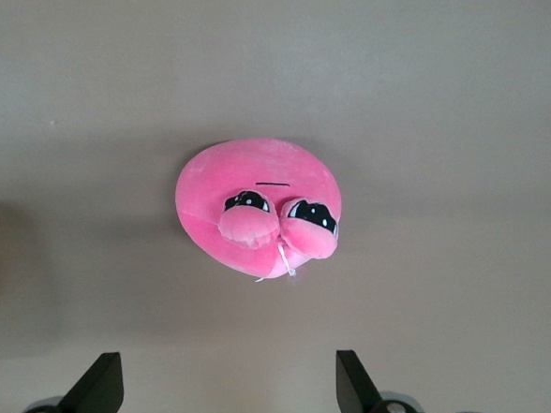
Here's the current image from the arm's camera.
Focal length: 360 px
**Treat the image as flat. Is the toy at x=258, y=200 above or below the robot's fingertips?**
above

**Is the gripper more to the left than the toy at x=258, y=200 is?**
yes

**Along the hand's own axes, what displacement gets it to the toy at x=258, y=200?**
0.016 m right, 0.064 m up and 0.159 m forward

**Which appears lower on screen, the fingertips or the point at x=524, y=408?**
the point at x=524, y=408

